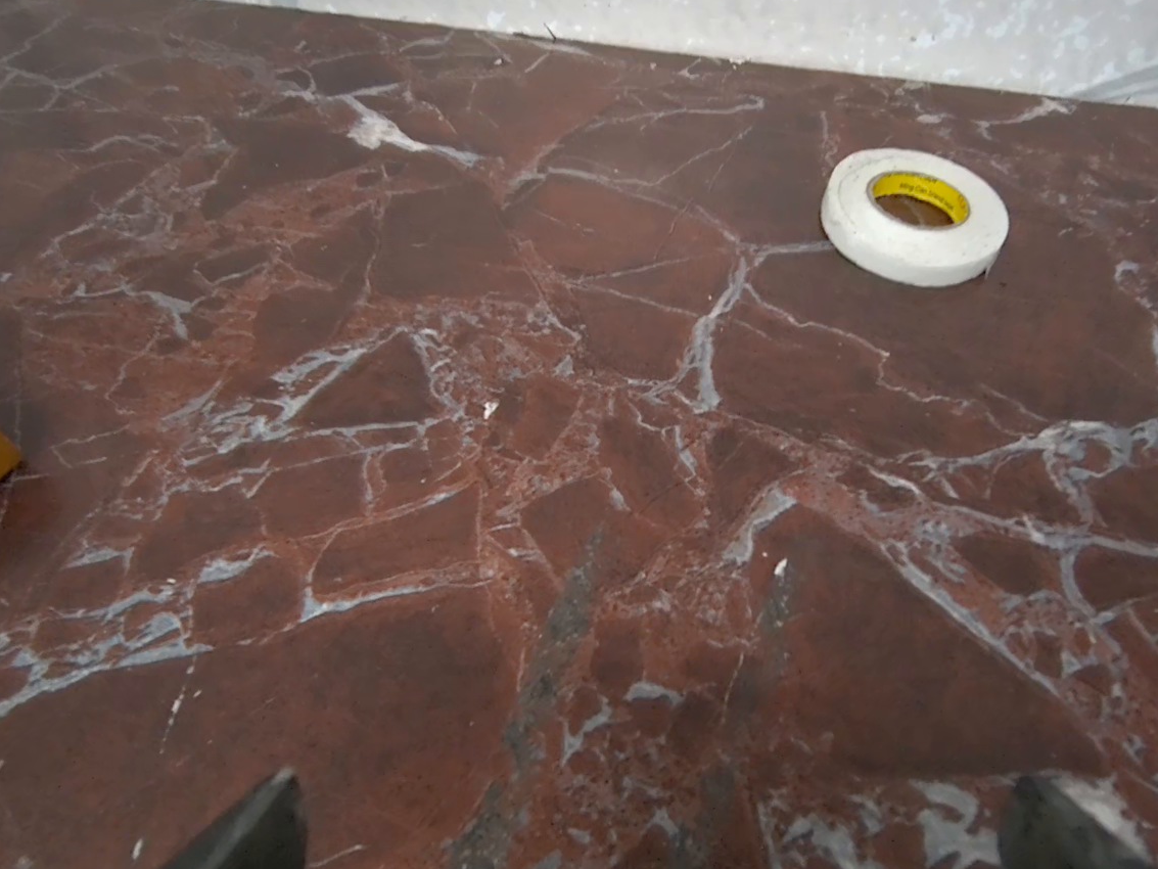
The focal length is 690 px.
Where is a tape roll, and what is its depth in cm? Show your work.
Location: (918, 221)
Endpoints: (827, 184), (998, 250)
Span in the image = √((998 - 827)² + (250 - 184)²) = 183 px
True span ≈ 7.1 cm
Distance from the camera = focal length × true span / span in the image = 690 × 7.1 / 183 = 26.8 cm
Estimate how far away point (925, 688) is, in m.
0.178
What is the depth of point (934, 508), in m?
0.210
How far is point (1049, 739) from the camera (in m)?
0.172
